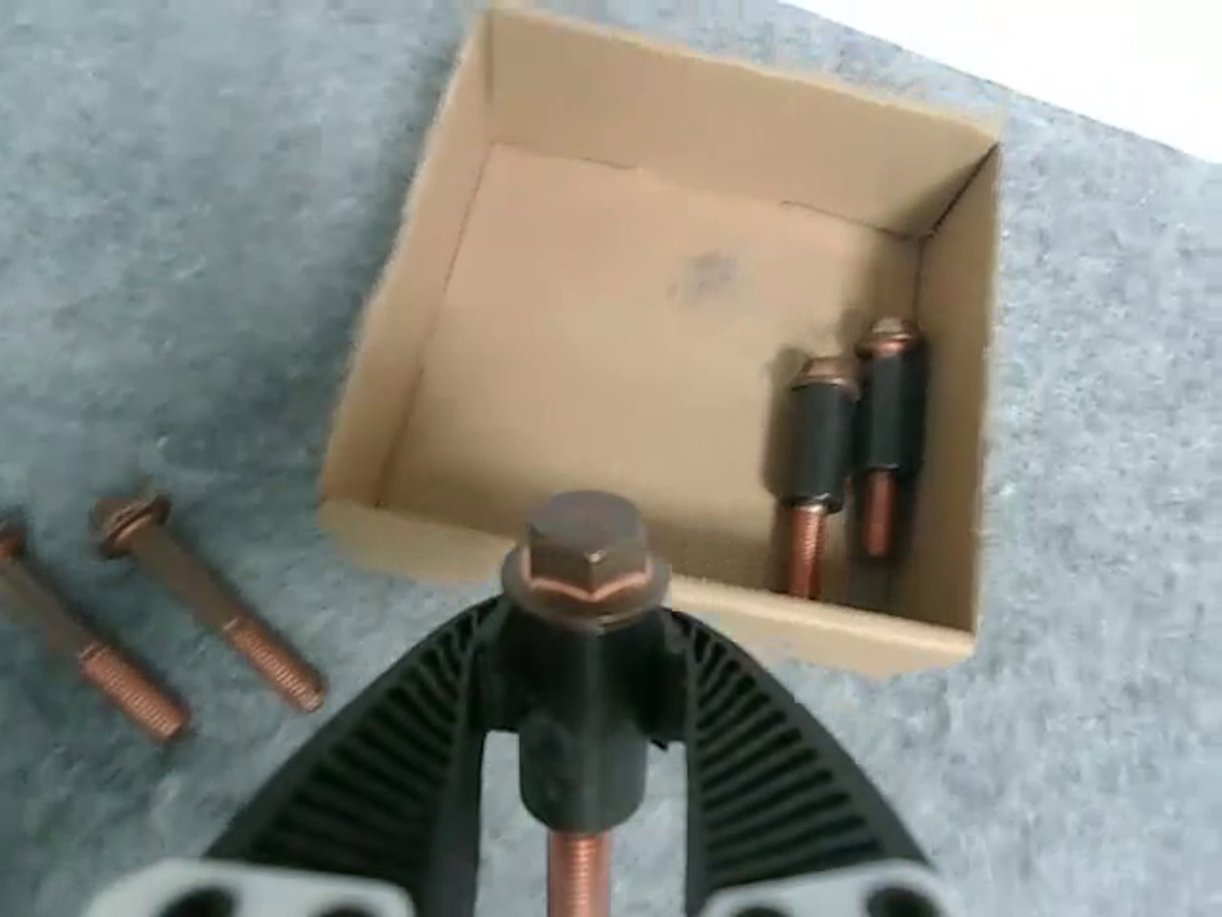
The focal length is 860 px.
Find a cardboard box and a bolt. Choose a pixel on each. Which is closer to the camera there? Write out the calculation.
Cardboard box: at (642, 220), depth ≈ 28.2 cm
Bolt: at (128, 526), depth ≈ 22.0 cm
Compare the depths: 22.0 < 28.2
Closer to the camera: bolt
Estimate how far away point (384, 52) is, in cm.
29.5
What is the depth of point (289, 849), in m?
0.075
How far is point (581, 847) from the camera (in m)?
0.121
